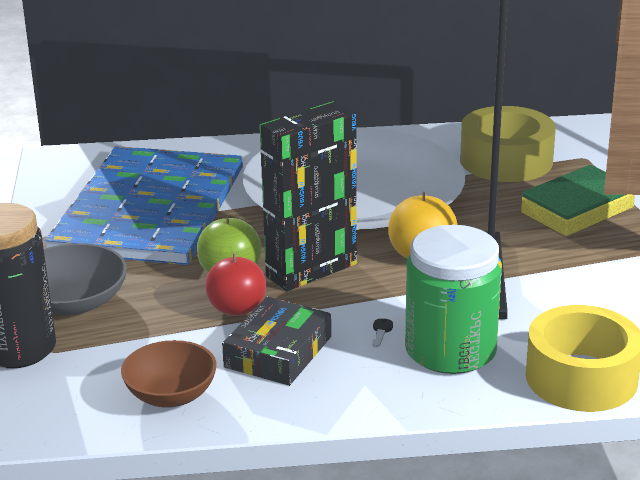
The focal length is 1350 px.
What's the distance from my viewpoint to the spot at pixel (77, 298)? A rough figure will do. 1.4 m
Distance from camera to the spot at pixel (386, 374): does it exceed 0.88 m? yep
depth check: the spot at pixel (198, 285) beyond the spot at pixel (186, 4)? nope
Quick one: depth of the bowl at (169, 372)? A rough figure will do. 1.3 m
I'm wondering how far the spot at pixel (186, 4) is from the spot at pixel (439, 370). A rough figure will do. 0.8 m
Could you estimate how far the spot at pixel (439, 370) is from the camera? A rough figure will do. 1.3 m
